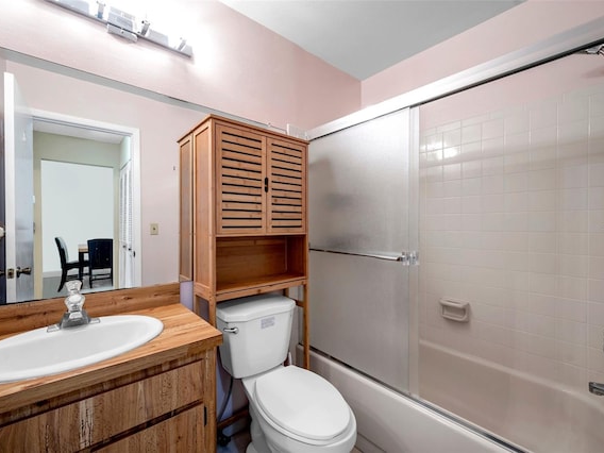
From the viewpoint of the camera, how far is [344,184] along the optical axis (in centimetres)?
170

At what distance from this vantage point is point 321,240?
73.2 inches

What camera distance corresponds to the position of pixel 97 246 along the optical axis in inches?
46.2

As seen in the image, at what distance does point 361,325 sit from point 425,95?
125cm

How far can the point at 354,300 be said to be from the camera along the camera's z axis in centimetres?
168

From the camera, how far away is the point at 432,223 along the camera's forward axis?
2060 mm

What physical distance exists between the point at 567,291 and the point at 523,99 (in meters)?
1.11

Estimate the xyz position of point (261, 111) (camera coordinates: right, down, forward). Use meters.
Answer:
(-0.26, -0.74, 1.78)

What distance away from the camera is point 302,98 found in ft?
6.64

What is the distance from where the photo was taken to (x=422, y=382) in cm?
177

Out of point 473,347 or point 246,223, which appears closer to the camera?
point 246,223

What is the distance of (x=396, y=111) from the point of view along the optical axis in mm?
1395

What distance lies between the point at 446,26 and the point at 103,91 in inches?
78.6

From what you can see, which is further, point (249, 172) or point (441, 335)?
point (441, 335)

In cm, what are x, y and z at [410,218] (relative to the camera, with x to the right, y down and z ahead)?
(53, -4, 136)

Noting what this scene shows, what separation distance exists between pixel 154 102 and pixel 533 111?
2052 millimetres

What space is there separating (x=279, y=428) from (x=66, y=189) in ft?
4.06

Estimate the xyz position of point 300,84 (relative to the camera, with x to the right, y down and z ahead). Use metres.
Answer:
(-0.01, -1.02, 2.01)

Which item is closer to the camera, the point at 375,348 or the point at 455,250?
the point at 375,348

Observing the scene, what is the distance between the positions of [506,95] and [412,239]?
116 cm

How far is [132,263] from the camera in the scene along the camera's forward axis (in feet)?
4.10

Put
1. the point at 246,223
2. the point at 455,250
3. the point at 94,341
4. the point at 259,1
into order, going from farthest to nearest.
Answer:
the point at 455,250, the point at 259,1, the point at 246,223, the point at 94,341

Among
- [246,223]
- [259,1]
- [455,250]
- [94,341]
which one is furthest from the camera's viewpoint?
[455,250]
